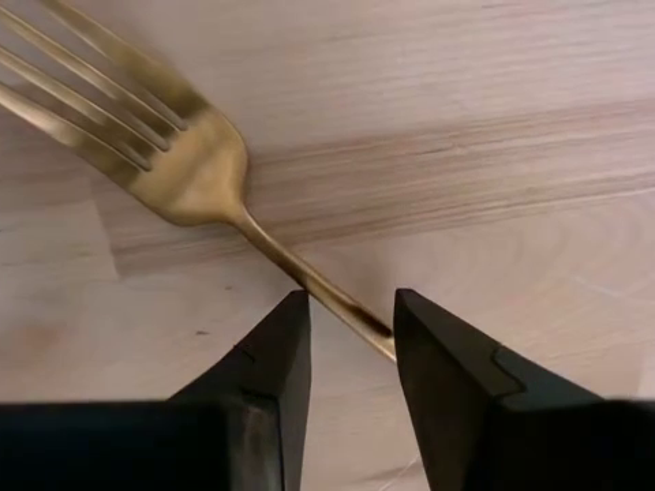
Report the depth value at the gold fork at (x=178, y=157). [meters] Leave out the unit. 0.098
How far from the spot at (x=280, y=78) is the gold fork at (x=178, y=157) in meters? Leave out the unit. 0.029
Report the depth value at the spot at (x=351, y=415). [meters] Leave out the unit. 0.132
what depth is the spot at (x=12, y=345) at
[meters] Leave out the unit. 0.108
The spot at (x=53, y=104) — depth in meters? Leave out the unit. 0.090
